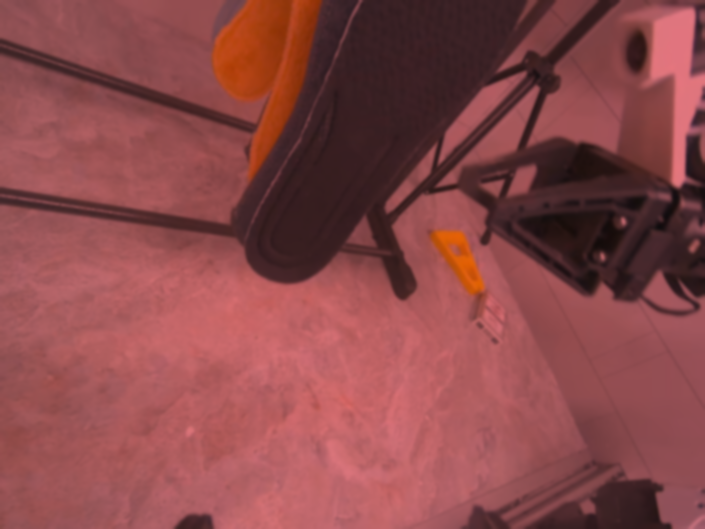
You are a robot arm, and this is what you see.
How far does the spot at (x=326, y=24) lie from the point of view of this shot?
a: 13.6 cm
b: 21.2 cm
b
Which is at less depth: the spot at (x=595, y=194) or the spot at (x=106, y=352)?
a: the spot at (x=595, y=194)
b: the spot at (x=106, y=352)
a
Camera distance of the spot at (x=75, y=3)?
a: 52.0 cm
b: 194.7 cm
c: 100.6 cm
a
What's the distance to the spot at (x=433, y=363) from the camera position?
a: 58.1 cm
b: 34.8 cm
a
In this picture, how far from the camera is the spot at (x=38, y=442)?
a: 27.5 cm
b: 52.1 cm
a
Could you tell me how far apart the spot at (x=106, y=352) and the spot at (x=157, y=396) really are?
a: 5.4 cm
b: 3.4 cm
a
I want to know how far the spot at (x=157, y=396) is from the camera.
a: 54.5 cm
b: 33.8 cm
b
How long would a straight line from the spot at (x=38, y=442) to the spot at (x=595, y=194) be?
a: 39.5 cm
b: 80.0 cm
a
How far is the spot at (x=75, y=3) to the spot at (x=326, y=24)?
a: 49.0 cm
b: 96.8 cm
a
